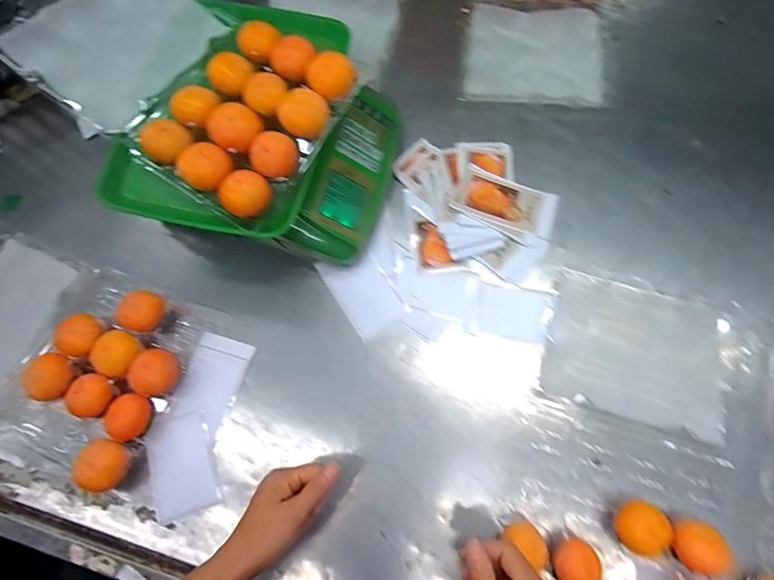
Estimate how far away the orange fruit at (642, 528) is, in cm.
43.6
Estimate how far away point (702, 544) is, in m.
0.412
